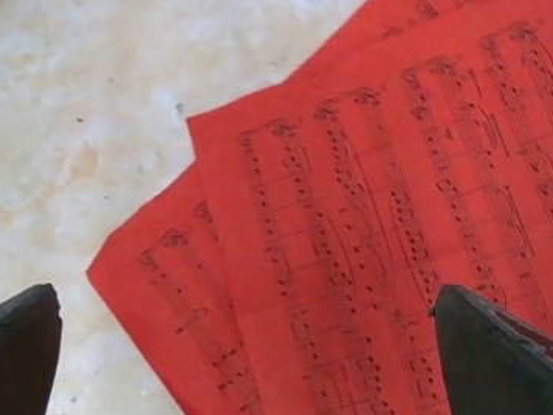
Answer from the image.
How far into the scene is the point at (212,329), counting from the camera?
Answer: 314 mm
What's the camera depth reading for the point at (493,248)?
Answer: 293 mm
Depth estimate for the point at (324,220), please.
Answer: 314 mm
